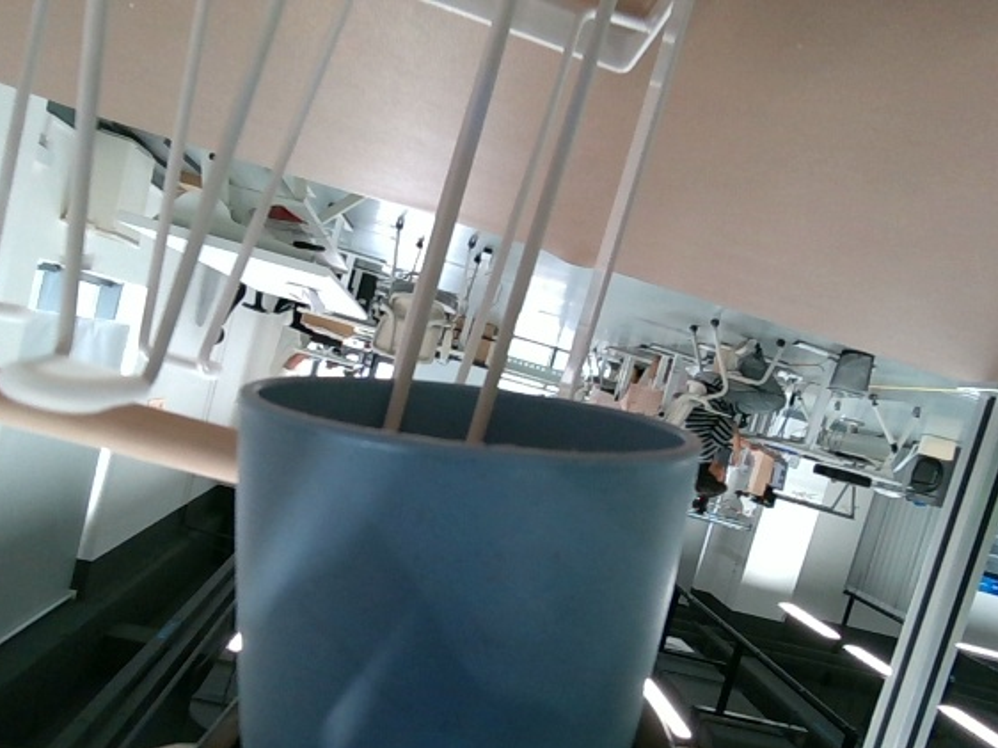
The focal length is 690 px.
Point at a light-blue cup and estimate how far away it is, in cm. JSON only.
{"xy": [453, 603], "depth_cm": 9.4}
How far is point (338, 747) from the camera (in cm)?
10.1
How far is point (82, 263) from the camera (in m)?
0.182
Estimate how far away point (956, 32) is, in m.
0.193
